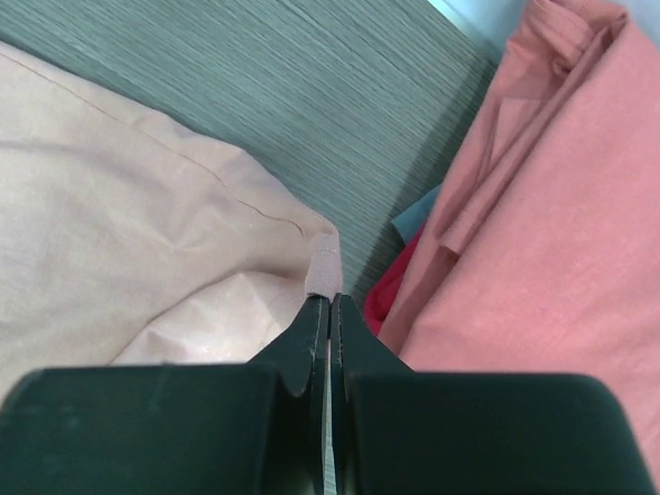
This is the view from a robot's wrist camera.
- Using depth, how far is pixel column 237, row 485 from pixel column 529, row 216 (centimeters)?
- 21.6cm
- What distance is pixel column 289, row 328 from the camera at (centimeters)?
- 10.6cm
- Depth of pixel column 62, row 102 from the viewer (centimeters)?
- 21.8cm
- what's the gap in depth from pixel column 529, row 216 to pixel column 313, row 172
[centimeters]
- 4.2cm
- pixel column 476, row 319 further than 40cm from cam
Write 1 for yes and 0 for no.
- 0
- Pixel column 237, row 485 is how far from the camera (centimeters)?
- 3.1cm
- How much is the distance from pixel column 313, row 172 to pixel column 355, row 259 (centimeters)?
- 5.9cm
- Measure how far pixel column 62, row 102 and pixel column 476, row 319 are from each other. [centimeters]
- 23.5cm
